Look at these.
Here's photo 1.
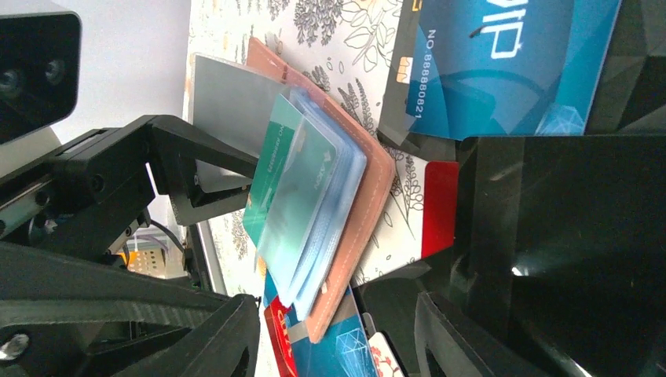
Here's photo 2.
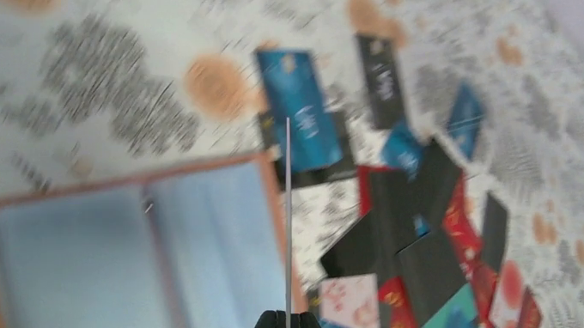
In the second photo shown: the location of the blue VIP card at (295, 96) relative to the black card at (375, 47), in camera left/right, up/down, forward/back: 0.073 meters to the left, 0.061 meters down and 0.064 meters back
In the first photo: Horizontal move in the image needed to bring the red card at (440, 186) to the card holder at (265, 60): left.
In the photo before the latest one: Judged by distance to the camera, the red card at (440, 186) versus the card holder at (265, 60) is closer.
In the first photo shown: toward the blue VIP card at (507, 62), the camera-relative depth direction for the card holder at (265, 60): closer
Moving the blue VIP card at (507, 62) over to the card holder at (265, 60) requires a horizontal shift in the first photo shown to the left.
